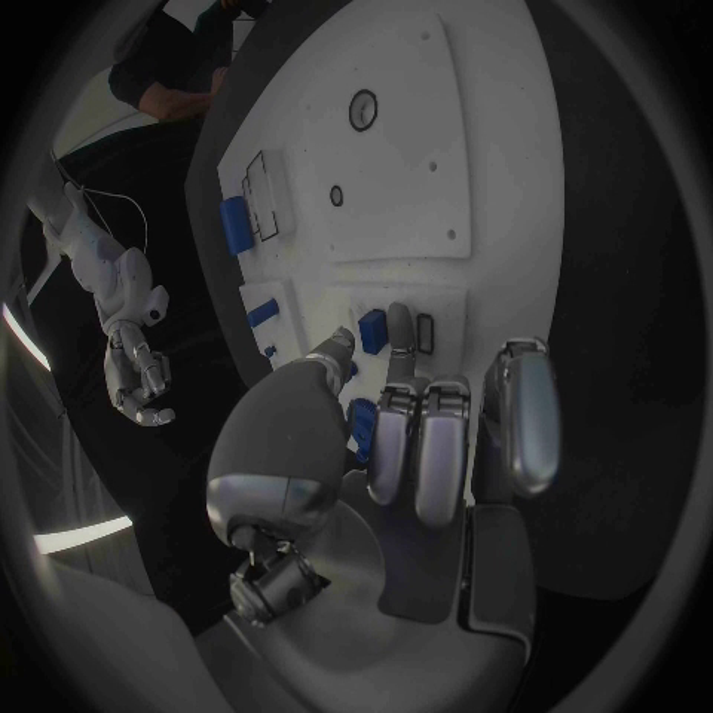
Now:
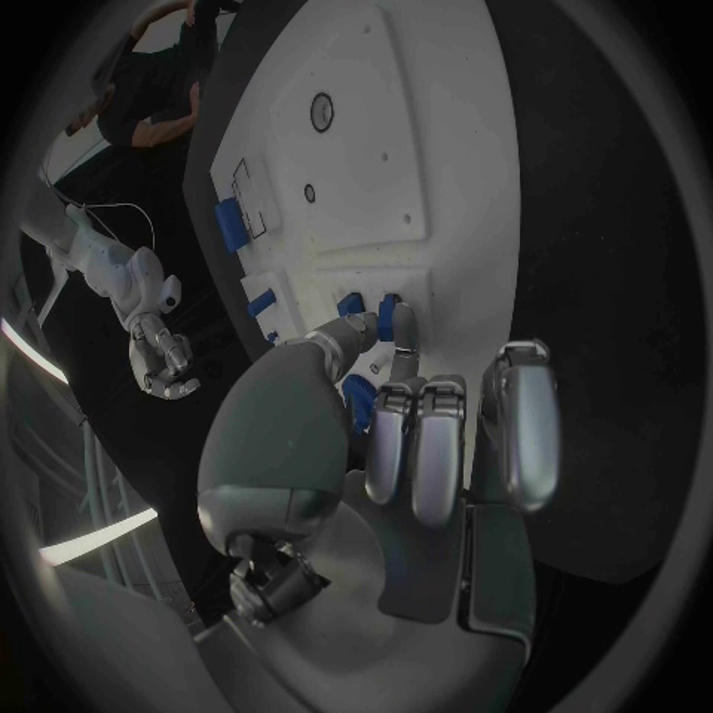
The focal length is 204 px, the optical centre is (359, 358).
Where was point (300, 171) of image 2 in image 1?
[328, 171]
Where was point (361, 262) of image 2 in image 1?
[388, 277]
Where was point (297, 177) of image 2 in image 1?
[324, 177]
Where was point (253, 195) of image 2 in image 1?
[267, 192]
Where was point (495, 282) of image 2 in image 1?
[532, 309]
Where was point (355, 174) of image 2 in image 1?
[396, 180]
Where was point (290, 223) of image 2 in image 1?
[305, 228]
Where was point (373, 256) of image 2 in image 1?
[403, 272]
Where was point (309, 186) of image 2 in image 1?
[337, 188]
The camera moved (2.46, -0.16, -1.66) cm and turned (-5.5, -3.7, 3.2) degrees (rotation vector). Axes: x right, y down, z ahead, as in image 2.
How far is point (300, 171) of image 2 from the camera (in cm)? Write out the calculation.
In image 1: (328, 171)
Lens distortion: too large to triangulate
Depth by eye ≈ 13.0 cm
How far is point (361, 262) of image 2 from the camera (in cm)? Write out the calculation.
In image 1: (388, 277)
Lens distortion: too large to triangulate
Depth by eye ≈ 15.0 cm
